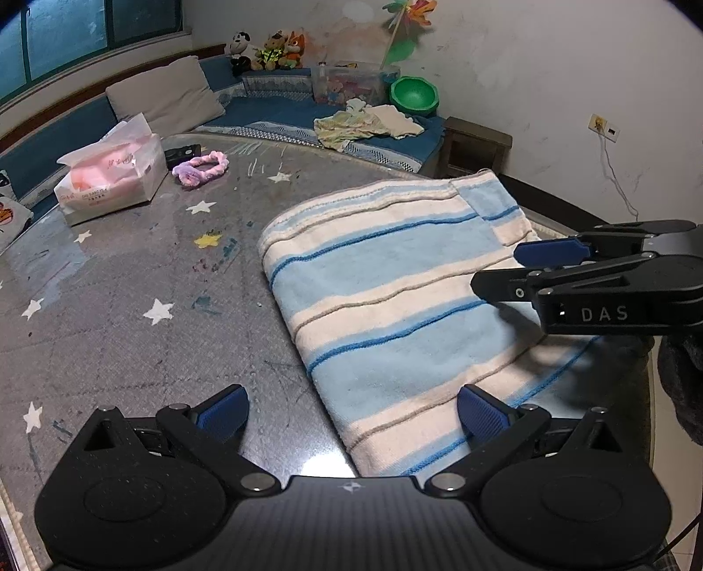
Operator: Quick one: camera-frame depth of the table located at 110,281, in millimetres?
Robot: Approx. 209 mm
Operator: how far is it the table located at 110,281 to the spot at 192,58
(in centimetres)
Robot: Approx. 193.1 cm
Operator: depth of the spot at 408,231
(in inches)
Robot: Approx. 7.8 in
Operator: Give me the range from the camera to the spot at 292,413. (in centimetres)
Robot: Approx. 15.1 cm
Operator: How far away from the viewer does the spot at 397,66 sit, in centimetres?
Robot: Approx. 138.8 cm
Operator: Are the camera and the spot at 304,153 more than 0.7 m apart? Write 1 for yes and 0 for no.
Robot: 0
